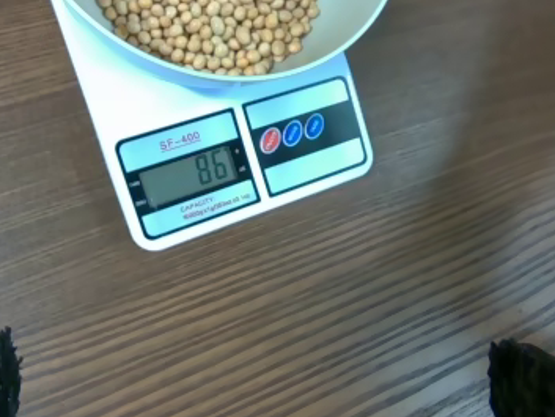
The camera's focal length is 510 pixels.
1. Along the approach axis only, how far from the fingertips to the scale at (233, 181)?
19 centimeters
2. Would the tool's pointing direction hit within 3.4 centimeters of the scale at (233, 181)? Return a boolean.
false
